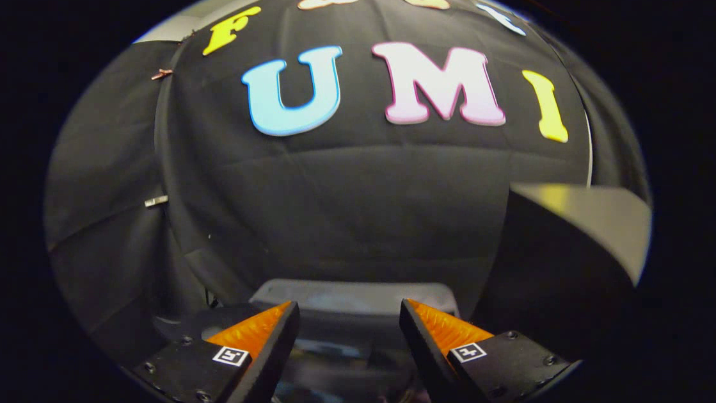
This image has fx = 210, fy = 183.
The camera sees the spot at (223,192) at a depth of 24 inches.
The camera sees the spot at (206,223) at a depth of 26 inches.
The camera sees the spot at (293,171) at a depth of 22 inches.
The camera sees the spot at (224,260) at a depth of 28 inches.
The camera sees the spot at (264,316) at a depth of 4 inches.
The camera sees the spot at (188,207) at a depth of 25 inches.
